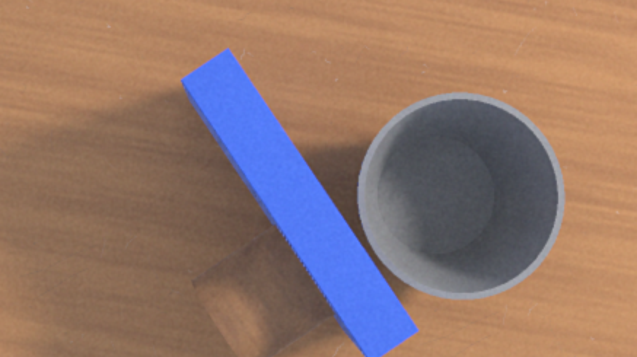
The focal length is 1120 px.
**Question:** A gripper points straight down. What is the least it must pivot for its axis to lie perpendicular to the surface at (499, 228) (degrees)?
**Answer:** 73

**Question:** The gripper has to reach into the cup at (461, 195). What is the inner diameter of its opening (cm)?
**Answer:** 7.3

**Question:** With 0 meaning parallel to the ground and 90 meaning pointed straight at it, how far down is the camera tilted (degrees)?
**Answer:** 85

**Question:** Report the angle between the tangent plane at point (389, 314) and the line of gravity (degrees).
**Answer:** 90

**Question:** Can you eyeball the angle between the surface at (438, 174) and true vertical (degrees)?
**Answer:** 90

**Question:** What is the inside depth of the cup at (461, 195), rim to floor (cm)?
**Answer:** 5.2

